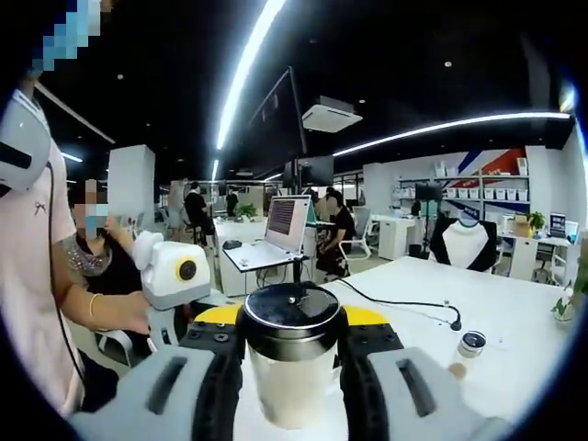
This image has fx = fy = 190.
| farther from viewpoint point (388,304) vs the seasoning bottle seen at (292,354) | point (388,304) |
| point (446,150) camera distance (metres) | 3.79 |
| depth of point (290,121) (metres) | 0.61 |
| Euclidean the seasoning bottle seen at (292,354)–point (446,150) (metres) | 5.98 |
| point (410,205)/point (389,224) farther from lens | point (410,205) |
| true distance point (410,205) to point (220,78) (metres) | 5.61 |
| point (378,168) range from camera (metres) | 5.45 |
